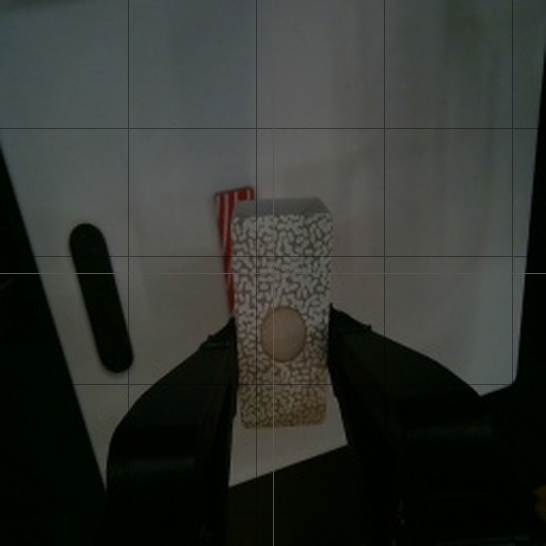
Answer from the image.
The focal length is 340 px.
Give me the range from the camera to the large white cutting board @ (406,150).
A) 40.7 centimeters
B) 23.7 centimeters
B)

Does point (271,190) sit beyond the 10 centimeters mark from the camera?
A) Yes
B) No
A)

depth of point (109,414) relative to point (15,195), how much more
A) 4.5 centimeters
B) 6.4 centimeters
A)

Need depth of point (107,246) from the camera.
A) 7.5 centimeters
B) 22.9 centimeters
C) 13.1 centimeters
B)

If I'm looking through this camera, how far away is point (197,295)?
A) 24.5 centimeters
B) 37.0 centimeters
A)

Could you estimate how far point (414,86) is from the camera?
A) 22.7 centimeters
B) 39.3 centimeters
A)

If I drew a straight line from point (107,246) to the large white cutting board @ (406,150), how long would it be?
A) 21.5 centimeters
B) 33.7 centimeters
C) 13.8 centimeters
A)

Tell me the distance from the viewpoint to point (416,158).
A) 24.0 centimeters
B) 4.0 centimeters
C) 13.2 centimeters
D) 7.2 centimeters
A)

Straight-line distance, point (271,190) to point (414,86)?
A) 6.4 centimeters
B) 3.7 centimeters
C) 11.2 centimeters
C)

